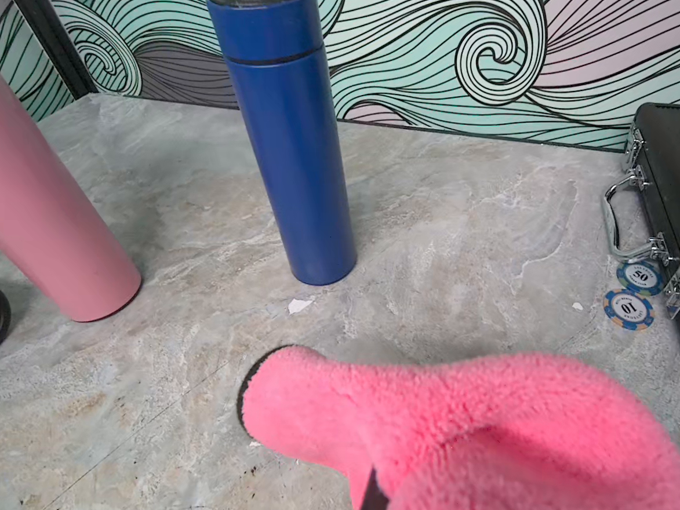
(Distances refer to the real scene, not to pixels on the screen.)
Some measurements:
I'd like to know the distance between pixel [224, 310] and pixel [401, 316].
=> about 162 mm
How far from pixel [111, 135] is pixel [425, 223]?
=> about 508 mm
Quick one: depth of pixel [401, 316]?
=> about 341 mm
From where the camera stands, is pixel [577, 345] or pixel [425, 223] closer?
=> pixel [577, 345]
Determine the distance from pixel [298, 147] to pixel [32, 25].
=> about 704 mm
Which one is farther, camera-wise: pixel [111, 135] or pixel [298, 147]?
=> pixel [111, 135]
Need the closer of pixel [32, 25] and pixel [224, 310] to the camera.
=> pixel [224, 310]
